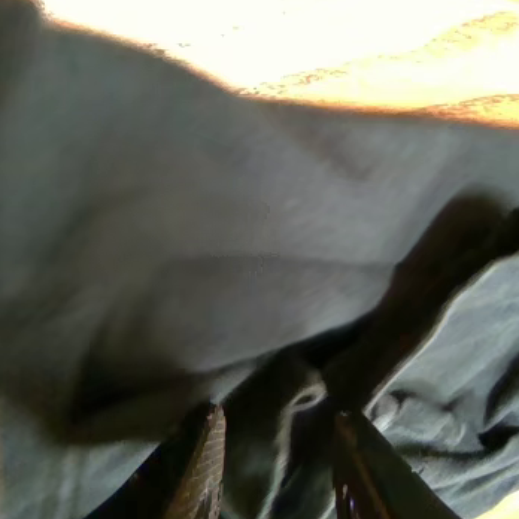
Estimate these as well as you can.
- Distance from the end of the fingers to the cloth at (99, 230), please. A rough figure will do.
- About 5 centimetres.
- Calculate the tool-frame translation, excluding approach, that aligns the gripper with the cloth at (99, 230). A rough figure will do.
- Left: 3 centimetres / up: 4 centimetres.
